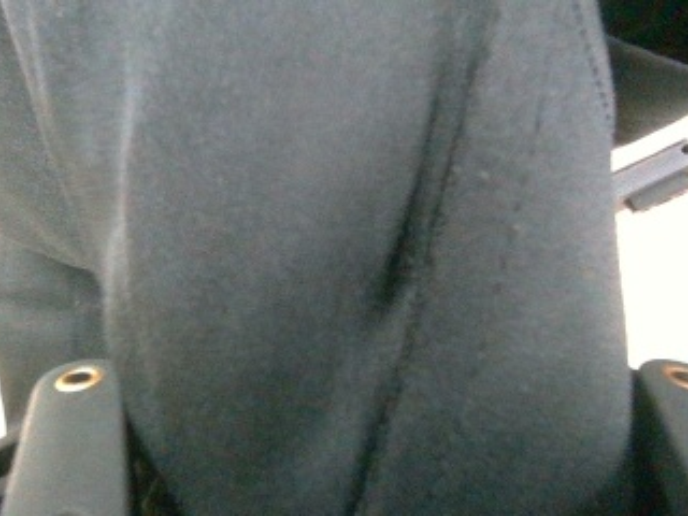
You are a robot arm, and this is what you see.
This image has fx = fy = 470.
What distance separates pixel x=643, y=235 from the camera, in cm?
Approximately 19.7 cm
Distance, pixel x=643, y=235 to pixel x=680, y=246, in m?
Approximately 0.016 m
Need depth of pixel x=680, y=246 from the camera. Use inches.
Approximately 7.8 in
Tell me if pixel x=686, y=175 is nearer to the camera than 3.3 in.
No
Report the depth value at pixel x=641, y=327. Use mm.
Approximately 178 mm
